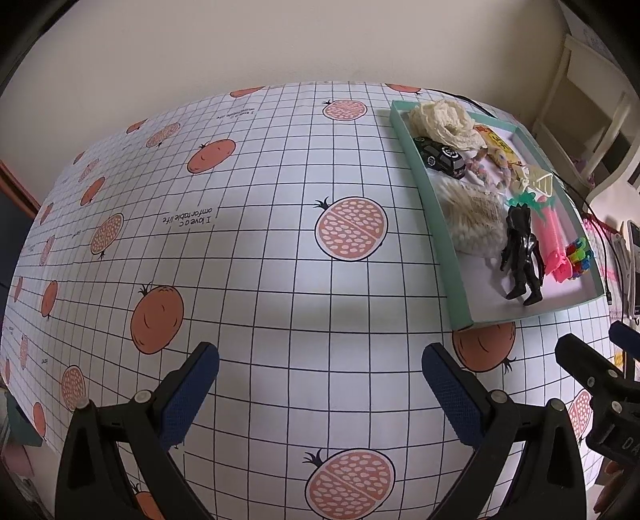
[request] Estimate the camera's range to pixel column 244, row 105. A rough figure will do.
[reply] around 32 cm
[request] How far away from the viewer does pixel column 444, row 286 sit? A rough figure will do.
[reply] around 18 cm
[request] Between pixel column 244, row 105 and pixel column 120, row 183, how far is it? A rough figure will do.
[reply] around 24 cm
